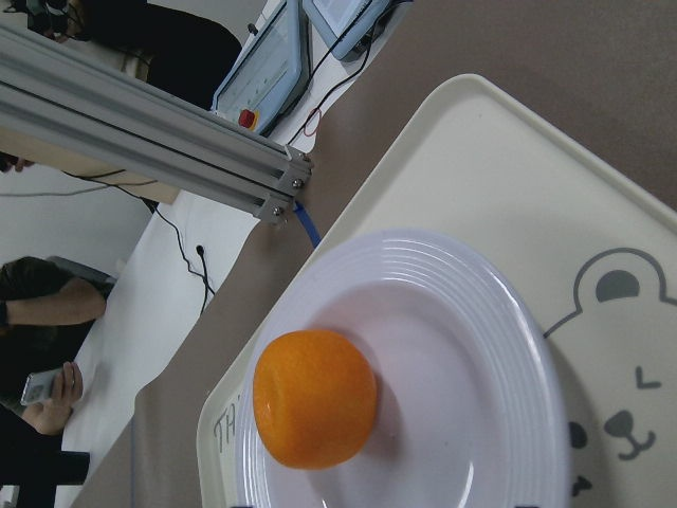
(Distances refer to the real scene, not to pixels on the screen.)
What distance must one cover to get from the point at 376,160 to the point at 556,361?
0.20m

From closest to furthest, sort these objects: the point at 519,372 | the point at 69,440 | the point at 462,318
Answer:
the point at 519,372
the point at 462,318
the point at 69,440

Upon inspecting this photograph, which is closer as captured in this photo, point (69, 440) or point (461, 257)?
point (461, 257)

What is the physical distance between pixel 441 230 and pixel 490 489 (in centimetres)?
14.5

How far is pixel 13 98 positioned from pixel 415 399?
312mm

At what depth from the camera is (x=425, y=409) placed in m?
0.24

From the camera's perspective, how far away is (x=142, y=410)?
0.59 metres

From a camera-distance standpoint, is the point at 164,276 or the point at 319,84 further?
the point at 164,276

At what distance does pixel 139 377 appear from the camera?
948mm

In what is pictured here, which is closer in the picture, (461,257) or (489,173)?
(461,257)

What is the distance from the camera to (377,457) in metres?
0.26

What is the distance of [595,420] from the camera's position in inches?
7.67

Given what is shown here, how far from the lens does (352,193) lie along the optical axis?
37.0 cm

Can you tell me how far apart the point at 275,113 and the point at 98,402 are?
0.84 m

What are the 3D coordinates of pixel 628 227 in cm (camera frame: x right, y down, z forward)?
(12.2, -1.1, 20.5)

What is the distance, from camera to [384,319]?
0.27 m

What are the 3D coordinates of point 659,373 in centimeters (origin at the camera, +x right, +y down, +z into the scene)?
(12.0, 4.5, 18.1)

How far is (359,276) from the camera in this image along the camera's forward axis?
0.27m

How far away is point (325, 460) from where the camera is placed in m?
0.24

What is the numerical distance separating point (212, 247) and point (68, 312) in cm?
67.7

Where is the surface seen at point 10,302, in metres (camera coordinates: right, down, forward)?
(-0.817, 0.124, 1.208)

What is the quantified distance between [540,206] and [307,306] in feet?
0.47

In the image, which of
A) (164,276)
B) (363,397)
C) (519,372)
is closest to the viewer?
(519,372)
